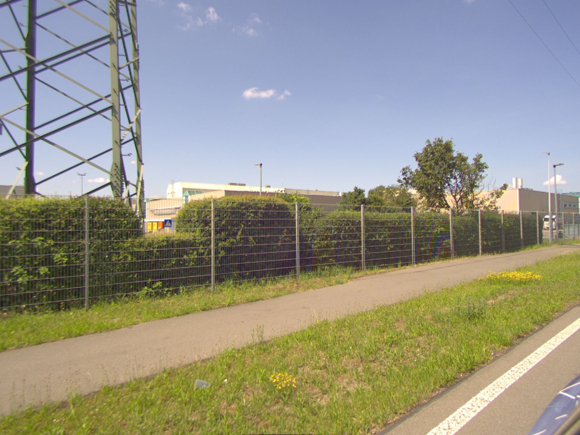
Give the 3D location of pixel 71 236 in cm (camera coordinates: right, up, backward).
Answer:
(-439, -36, -714)

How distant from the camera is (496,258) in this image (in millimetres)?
13592

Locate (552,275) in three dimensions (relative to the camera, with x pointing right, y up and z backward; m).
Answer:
(6.50, -1.39, -9.10)

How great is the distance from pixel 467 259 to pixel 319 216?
6.02 m

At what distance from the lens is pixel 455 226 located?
15.0 meters

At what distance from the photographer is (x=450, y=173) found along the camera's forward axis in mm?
16355

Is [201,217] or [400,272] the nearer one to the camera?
[201,217]

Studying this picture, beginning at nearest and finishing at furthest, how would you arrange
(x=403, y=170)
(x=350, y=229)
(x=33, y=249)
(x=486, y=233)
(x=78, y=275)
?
(x=33, y=249) → (x=78, y=275) → (x=350, y=229) → (x=486, y=233) → (x=403, y=170)

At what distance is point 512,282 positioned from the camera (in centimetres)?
835

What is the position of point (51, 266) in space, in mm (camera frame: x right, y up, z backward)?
(-4639, -921, -6891)

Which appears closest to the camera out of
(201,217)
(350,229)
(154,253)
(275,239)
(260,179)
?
(154,253)

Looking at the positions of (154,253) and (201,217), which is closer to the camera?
(154,253)

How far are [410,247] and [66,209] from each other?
10.9 m

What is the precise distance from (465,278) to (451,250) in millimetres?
6580

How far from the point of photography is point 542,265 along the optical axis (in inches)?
437

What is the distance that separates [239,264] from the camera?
915 cm

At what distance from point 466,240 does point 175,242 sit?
12709mm

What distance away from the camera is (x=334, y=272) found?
10.1 meters

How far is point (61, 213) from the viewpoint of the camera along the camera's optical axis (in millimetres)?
7202

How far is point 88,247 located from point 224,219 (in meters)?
3.08

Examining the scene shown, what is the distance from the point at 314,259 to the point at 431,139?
967cm

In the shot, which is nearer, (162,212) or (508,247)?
(162,212)

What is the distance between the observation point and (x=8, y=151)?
8768 millimetres
